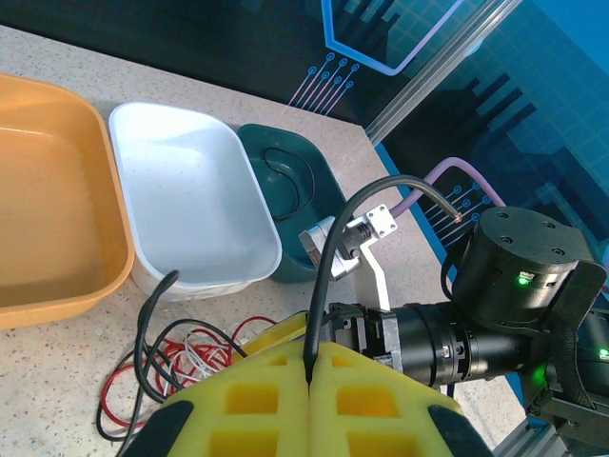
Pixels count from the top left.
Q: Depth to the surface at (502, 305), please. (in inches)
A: 8.4 inches
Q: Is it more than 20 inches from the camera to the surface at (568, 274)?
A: no
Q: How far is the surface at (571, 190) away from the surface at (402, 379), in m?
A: 0.757 metres
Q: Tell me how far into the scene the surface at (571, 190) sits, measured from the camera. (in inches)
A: 26.1 inches
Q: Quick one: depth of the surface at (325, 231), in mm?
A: 242 millimetres
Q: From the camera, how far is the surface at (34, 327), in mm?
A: 309 millimetres
